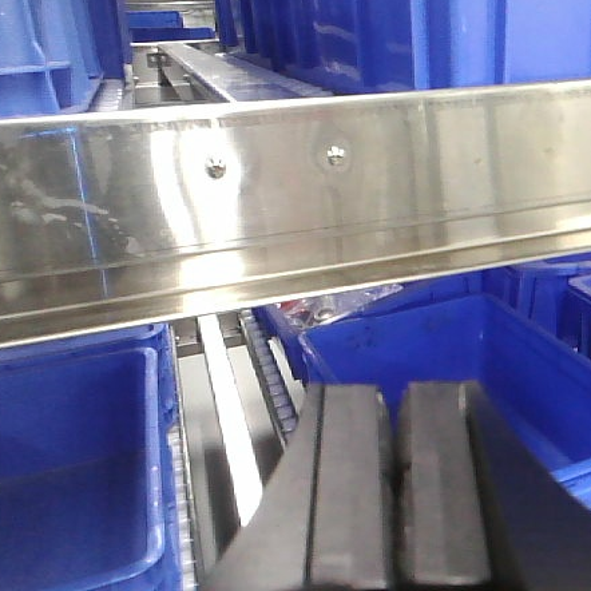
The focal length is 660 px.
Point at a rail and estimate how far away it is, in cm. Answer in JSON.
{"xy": [387, 177], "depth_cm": 33.9}
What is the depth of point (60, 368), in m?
0.867
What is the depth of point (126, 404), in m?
0.891
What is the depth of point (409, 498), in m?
0.089
